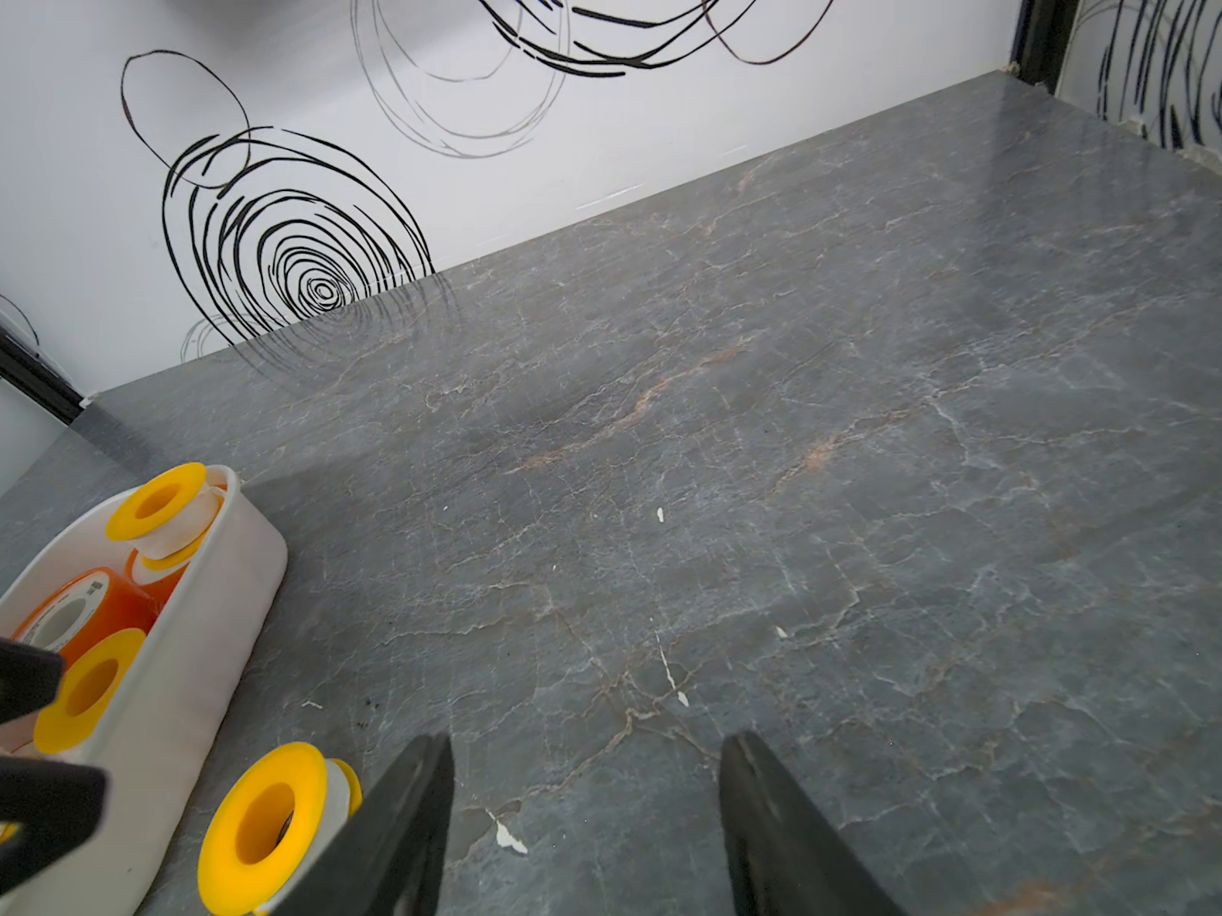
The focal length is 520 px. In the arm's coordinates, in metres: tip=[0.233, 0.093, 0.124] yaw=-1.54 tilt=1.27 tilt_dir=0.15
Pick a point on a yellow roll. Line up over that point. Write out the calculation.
Yellow roll: at (276, 823)
Spot straight below the gripper: (712, 876)
Error right in the image ≈ -0.183 m
Error up in the image ≈ 0.024 m
Image right, in the arm's axes = (cos(yaw), sin(yaw)) = (cos(-1.54), sin(-1.54)) = (0.031, -1.000)
Image up, in the arm's axes = (-sin(yaw), cos(yaw)) = (1.000, 0.031)
Move = error right * image right + error up * image up = -0.183 * (0.031, -1.000) + 0.024 * (1.000, 0.031) = (0.018, 0.184) m
Goal = tip + move = (0.233, 0.093) + (0.018, 0.184) = (0.251, 0.277) m
Distance to move = sqrt(0.018^2 + 0.184^2) = 0.185 m
Lined up before moving (within 0.02 m)? 0.185 >= 0.02, so no
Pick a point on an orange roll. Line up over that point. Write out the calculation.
Orange roll: at (100, 604)
Spot straight below the gripper: (712, 876)
Error right in the image ≈ -0.319 m
Error up in the image ≈ 0.124 m
Image right, in the arm's axes = (cos(yaw), sin(yaw)) = (cos(-1.54), sin(-1.54)) = (0.031, -1.000)
Image up, in the arm's axes = (-sin(yaw), cos(yaw)) = (1.000, 0.031)
Move = error right * image right + error up * image up = -0.319 * (0.031, -1.000) + 0.124 * (1.000, 0.031) = (0.114, 0.323) m
Goal = tip + move = (0.233, 0.093) + (0.114, 0.323) = (0.347, 0.416) m
Distance to move = sqrt(0.114^2 + 0.323^2) = 0.343 m
Lined up before moving (within 0.02 m)? 0.343 >= 0.02, so no
